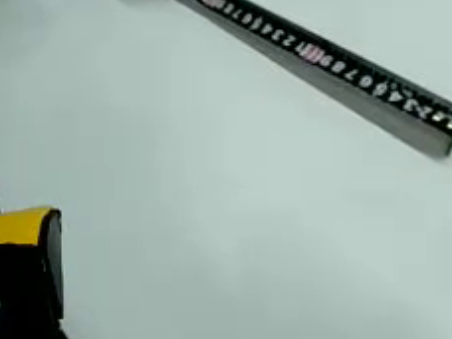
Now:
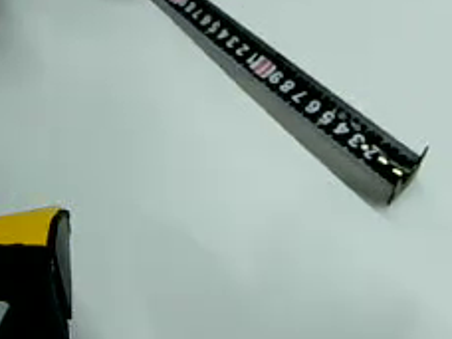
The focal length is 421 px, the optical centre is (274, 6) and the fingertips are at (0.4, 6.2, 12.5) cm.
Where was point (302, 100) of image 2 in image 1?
[354, 77]
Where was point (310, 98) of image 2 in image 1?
[361, 74]
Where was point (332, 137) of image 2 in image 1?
[389, 105]
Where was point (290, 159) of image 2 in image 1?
[345, 131]
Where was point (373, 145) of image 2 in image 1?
[426, 107]
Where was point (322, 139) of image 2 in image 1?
[379, 108]
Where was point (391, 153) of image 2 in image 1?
[443, 111]
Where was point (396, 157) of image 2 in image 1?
[449, 113]
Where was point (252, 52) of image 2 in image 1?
[299, 41]
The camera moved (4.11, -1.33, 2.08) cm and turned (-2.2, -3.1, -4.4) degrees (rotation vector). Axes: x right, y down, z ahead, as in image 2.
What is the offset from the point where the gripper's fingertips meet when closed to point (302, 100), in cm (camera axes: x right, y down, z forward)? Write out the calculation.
Match in image 1: (354, 77)
Lens distortion: small
Corrected for the turn = (354, 77) rotated by (2.2, 3.1, 4.4) degrees = (372, 68)
Disparity in x = 372 − 302 = 70 px
Pixels from centre = 372 − 274 = 98 px
Depth = (focal length × move right − pixels from centre × move ahead) ÷ disparity = (421 × 4.11 − 98 × 2.08) ÷ 70 = (1730.31 − 203.84) ÷ 70 = 1526.47 ÷ 70 = 21.8 cm
Right of the camera = (x − centre x) × depth ÷ focal length = (302 − 274) × 21.8 ÷ 421 = 1.4 cm
Down from the camera = (y − centre y) × depth ÷ focal length = (100 − 6) × 21.8 ÷ 421 = 4.9 cm
Offset = (right, down, depth) − fingertips = (1.4, 4.9, 21.8) − (0.4, 6.2, 12.5) = (1.0, -1.3, 9.3) cm
Between the fingers? no
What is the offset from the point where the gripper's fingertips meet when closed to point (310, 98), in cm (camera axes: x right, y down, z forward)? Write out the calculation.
Match in image 1: (361, 74)
Lens distortion: small
Corrected for the turn = (361, 74) rotated by (2.2, 3.1, 4.4) degrees = (380, 66)
Disparity in x = 380 − 310 = 70 px
Pixels from centre = 380 − 274 = 106 px
Depth = (focal length × move right − pixels from centre × move ahead) ÷ disparity = (421 × 4.11 − 106 × 2.08) ÷ 70 = (1730.31 − 220.48) ÷ 70 = 1509.83 ÷ 70 = 21.6 cm
Right of the camera = (x − centre x) × depth ÷ focal length = (310 − 274) × 21.6 ÷ 421 = 1.8 cm
Down from the camera = (y − centre y) × depth ÷ focal length = (98 − 6) × 21.6 ÷ 421 = 4.7 cm
Offset = (right, down, depth) − fingertips = (1.8, 4.7, 21.6) − (0.4, 6.2, 12.5) = (1.4, -1.5, 9.1) cm
Between the fingers? no
